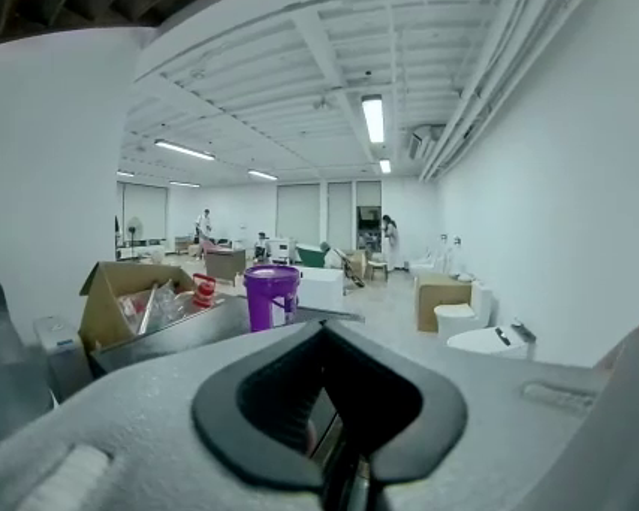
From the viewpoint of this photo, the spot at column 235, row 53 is 1415 mm away.
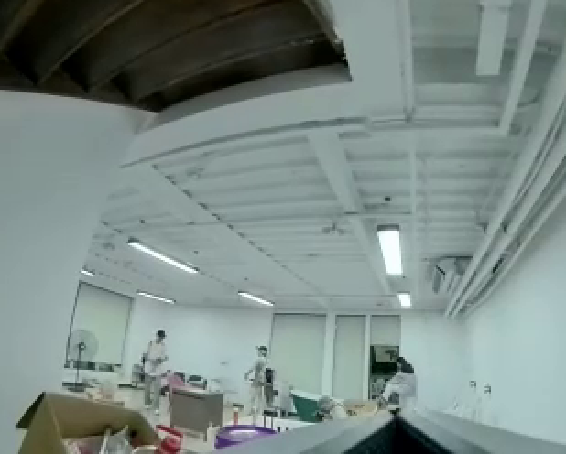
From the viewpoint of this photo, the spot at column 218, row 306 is 5626 mm away.
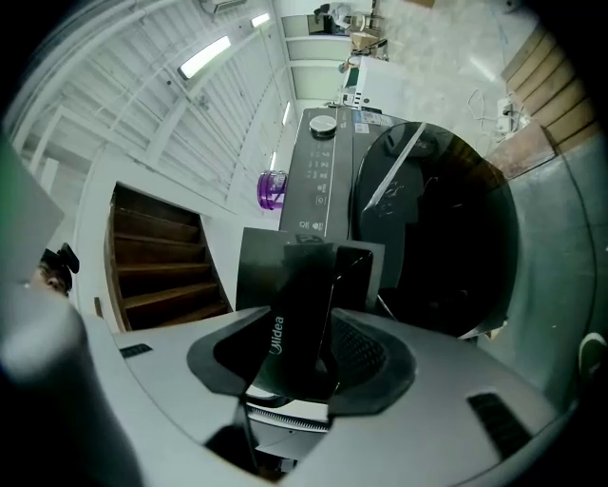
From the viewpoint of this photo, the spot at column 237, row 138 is 2504 mm away.
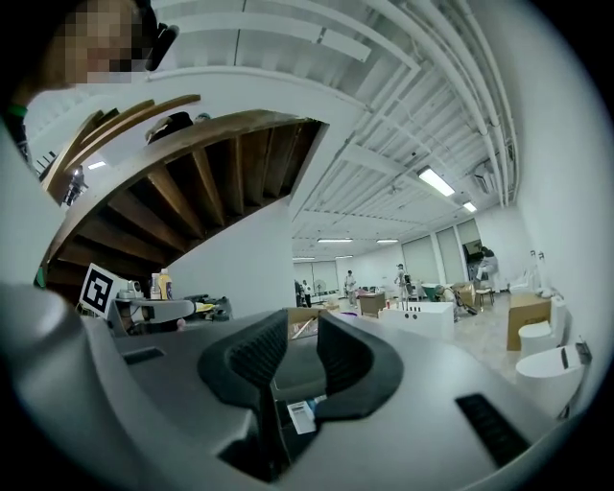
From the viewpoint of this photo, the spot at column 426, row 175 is 1415 mm away.
